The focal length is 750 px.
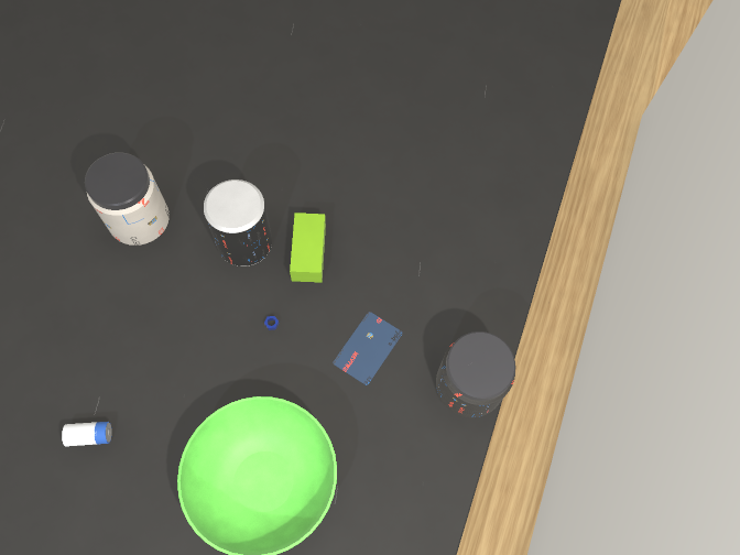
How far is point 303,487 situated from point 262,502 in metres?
0.05

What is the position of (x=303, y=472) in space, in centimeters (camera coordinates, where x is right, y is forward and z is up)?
(-8.0, 90.1, -23.5)

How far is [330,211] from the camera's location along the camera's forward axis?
1.04m

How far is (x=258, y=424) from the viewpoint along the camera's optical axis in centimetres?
90.8

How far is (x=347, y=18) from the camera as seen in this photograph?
1.18m

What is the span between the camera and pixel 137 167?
935mm

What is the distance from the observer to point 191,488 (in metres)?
0.86

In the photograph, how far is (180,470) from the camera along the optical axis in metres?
0.84

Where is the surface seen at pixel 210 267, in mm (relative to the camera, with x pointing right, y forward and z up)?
(-213, 1008, 14)

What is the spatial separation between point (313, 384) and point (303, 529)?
0.589ft

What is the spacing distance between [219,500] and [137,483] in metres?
0.10

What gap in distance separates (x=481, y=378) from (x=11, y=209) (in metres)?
0.67

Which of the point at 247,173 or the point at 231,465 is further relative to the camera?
the point at 247,173

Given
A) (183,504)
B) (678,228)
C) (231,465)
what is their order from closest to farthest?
(183,504), (231,465), (678,228)

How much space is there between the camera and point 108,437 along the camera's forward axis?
0.91m

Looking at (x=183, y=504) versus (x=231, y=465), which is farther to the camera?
(x=231, y=465)

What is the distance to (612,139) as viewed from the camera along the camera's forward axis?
1.87m

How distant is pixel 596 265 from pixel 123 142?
110.7cm

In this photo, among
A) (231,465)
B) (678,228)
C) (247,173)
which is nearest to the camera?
(231,465)

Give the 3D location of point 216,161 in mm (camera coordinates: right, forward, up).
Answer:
(-218, 1071, 165)

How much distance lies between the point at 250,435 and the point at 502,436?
2.622ft

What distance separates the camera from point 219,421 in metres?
0.88
